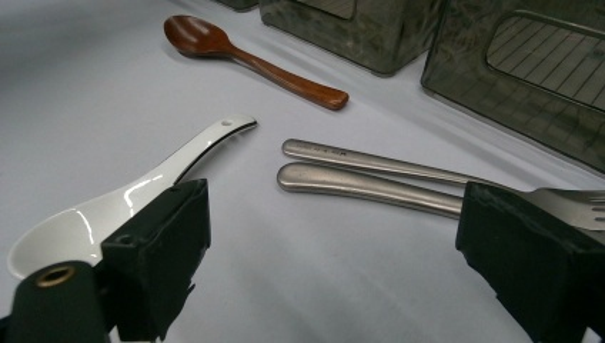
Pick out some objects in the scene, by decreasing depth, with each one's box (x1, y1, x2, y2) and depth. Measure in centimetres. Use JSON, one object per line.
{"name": "brown wooden spoon", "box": [164, 16, 348, 110], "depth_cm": 25.3}
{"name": "transparent gray plastic bin", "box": [422, 0, 605, 173], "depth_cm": 21.5}
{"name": "transparent gray plastic bin", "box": [258, 0, 442, 76], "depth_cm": 20.7}
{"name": "silver metal utensil", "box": [283, 139, 504, 187], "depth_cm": 17.9}
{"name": "silver metal utensil", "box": [277, 163, 462, 219], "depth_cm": 16.3}
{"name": "silver metal fork", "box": [278, 140, 605, 243], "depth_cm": 14.3}
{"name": "white ceramic spoon", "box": [9, 116, 257, 279], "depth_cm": 13.8}

